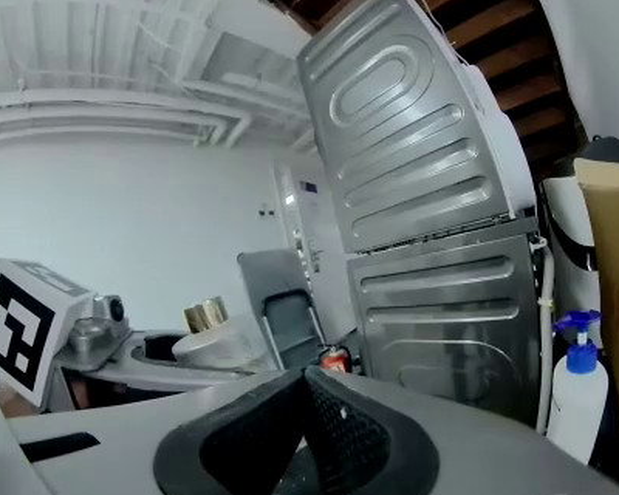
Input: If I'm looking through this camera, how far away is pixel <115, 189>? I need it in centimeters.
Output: 143.9 centimetres.
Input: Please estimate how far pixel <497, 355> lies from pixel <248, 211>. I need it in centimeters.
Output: 211.2 centimetres.
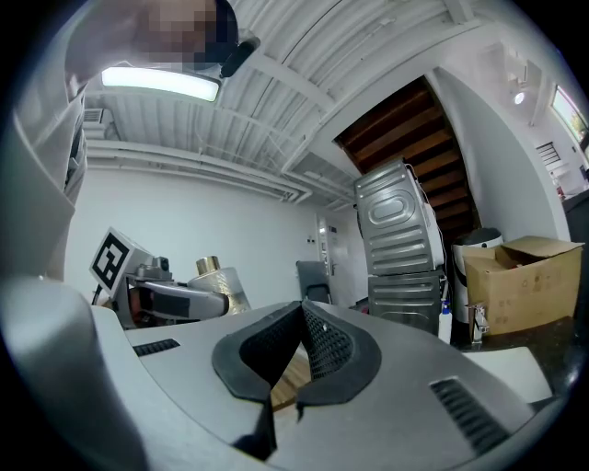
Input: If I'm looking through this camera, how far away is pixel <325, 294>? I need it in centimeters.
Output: 221.7 centimetres.
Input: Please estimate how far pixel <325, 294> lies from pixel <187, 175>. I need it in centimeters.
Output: 279.3 centimetres.
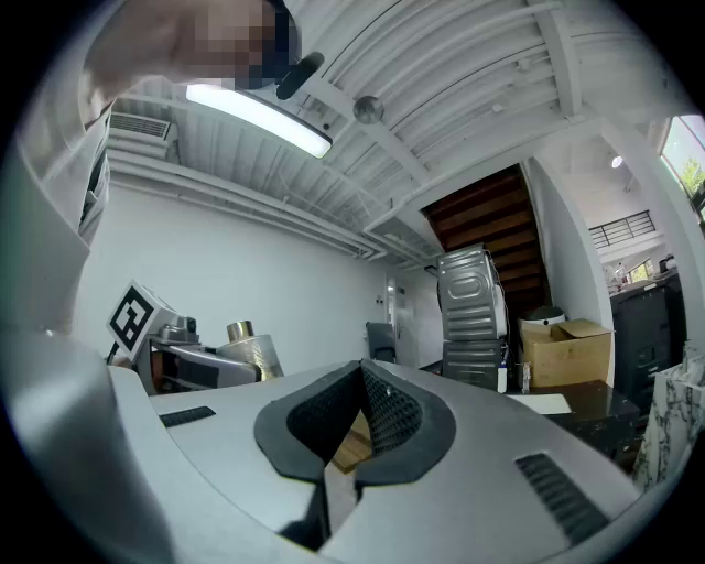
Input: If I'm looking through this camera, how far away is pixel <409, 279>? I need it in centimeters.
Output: 377.5 centimetres.
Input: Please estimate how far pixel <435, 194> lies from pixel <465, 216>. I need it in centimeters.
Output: 55.8 centimetres.
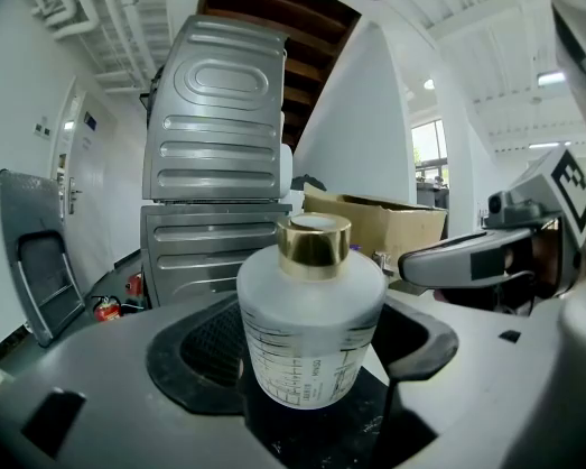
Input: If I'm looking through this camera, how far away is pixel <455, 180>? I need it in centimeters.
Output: 112.4 centimetres.
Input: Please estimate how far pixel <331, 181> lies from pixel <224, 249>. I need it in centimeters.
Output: 129.2 centimetres.
